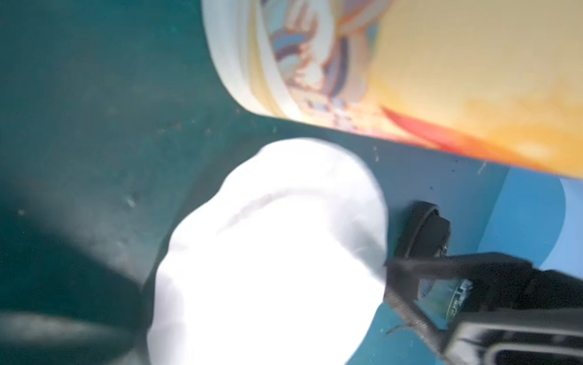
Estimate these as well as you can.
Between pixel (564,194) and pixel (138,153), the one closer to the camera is pixel (138,153).
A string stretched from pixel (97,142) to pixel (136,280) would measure 4cm.
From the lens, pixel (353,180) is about 17cm away.
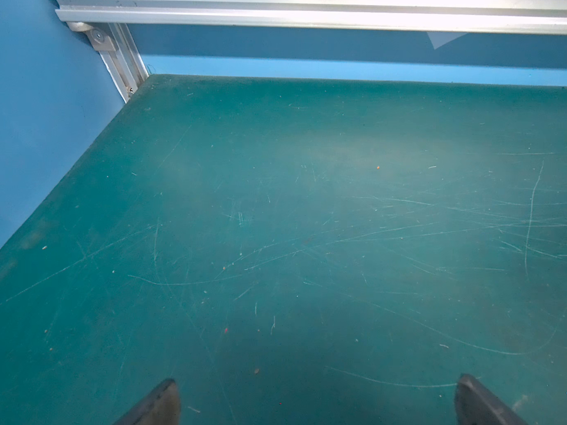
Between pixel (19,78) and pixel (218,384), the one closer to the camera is pixel (218,384).
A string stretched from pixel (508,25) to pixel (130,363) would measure 40cm.
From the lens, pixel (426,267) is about 18cm away.
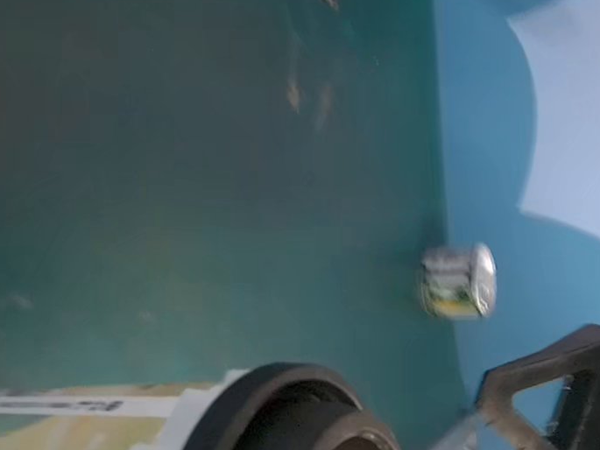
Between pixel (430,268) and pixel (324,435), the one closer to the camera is pixel (324,435).
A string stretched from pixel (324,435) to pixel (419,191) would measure 52cm.
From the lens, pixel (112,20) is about 31cm away.
